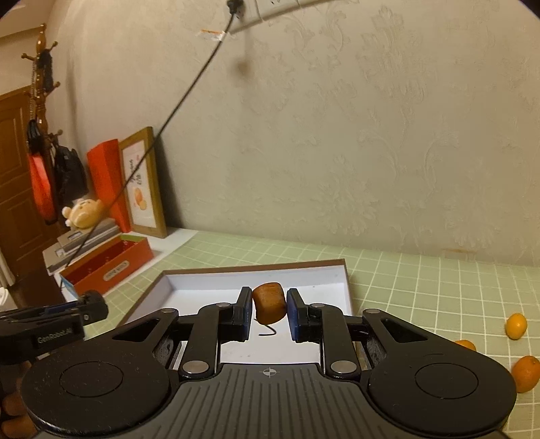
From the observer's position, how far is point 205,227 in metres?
0.734

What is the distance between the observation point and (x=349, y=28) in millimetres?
309

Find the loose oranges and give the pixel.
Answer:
[516, 325]

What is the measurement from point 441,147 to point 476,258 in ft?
0.715

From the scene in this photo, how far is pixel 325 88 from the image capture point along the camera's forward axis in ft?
1.281

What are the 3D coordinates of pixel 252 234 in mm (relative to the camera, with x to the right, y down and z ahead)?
(-43, 4, 640)

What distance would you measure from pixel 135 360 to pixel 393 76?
45.8 centimetres

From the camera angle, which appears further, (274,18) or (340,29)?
(274,18)

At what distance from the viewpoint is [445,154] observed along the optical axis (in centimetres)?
32.7

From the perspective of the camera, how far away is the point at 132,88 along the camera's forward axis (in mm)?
663

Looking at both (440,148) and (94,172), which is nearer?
(440,148)

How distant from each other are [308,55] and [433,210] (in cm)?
35.7

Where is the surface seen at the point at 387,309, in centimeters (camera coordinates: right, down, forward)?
(16.5, 10.7, 31.4)

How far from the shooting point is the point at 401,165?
0.382 meters

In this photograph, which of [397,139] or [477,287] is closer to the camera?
[477,287]

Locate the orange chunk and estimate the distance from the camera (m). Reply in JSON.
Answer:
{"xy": [269, 302], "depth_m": 0.122}

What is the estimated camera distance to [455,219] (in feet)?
1.175

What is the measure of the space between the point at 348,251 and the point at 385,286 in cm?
12.6

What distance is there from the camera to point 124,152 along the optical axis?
2.508ft
